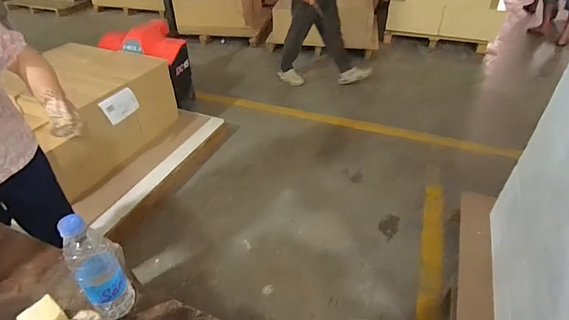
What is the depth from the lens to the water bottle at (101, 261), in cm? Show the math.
Edges: (71, 213), (123, 317)
Physical size parallel to the image plane ≈ 18.4 cm
Size in pixels = √((123 − 71)² + (317 − 213)²) = 116 px
Focal length ≈ 350 px
Depth = focal length × physical size / size in pixels = 350 × 18.4 / 116 = 55.5 cm
